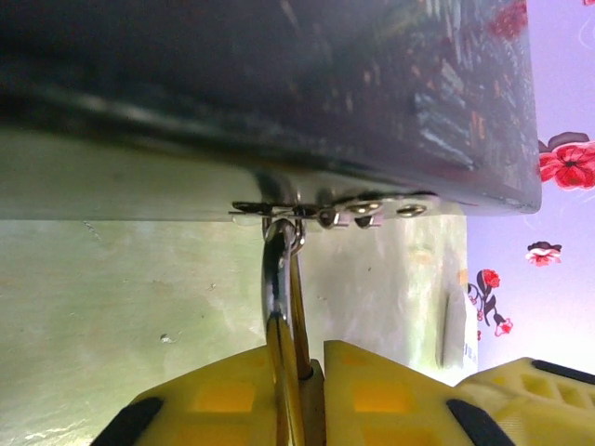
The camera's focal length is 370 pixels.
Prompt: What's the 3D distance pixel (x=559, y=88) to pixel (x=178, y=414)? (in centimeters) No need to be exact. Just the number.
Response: 69

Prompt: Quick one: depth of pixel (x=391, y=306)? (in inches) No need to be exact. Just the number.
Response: 11

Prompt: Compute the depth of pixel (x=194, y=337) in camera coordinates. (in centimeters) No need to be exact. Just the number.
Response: 13

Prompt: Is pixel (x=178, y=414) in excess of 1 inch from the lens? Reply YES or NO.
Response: YES

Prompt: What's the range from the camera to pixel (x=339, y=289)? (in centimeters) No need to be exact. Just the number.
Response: 22

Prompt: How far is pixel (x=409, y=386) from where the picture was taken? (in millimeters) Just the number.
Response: 67

